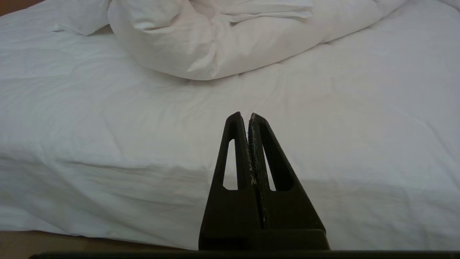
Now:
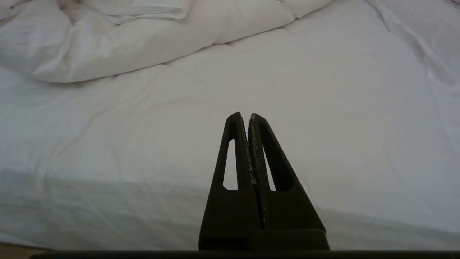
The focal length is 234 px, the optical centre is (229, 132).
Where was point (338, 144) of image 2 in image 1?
out of view
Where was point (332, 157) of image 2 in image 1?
out of view
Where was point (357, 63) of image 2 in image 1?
out of view
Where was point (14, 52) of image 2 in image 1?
[179, 49]
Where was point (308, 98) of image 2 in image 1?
[448, 96]
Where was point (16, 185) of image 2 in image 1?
[184, 183]
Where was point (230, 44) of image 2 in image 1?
[330, 43]
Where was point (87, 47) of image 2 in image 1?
[230, 45]
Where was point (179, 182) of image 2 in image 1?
[367, 179]
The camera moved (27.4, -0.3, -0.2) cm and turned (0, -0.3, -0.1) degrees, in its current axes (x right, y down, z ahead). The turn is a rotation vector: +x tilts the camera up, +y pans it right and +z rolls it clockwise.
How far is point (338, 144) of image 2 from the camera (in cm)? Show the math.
Same point in image 1: out of view, so can't triangulate
Estimated depth: about 35.9 cm
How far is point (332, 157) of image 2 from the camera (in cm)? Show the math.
Same point in image 1: out of view, so can't triangulate
Estimated depth: about 34.2 cm
